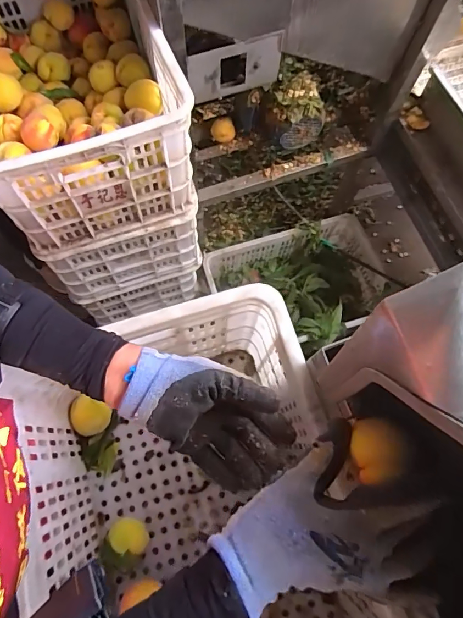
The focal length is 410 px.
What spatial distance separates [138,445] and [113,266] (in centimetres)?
42.5

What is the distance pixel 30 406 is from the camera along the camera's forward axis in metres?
0.530

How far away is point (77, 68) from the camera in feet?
2.721

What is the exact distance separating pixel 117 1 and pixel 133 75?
0.699 ft

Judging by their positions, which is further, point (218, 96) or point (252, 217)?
point (252, 217)

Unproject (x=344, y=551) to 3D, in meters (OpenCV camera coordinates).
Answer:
(0.073, 0.157, 0.287)

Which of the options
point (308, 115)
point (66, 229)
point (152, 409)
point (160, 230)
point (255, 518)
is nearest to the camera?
point (255, 518)

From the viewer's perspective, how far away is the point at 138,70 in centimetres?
73.7

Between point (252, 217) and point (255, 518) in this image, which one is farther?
point (252, 217)

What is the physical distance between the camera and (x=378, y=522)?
0.958 ft

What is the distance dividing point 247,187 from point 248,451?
3.001 ft

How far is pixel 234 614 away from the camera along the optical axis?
292 millimetres

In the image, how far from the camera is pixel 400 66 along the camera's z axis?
0.999 m

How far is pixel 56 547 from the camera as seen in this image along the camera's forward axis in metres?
0.502

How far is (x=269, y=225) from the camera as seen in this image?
1663 mm

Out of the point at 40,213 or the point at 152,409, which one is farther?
the point at 40,213

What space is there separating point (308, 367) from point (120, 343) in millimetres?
211

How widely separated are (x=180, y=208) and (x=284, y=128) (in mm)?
467

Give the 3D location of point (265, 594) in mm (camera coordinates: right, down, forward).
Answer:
(23, 201, 309)

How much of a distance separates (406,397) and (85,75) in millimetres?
914

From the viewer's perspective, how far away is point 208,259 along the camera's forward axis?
136.2 cm

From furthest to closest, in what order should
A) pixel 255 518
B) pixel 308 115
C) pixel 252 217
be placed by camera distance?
1. pixel 252 217
2. pixel 308 115
3. pixel 255 518

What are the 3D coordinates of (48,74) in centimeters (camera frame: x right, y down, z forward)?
(-37.6, -48.2, 80.0)
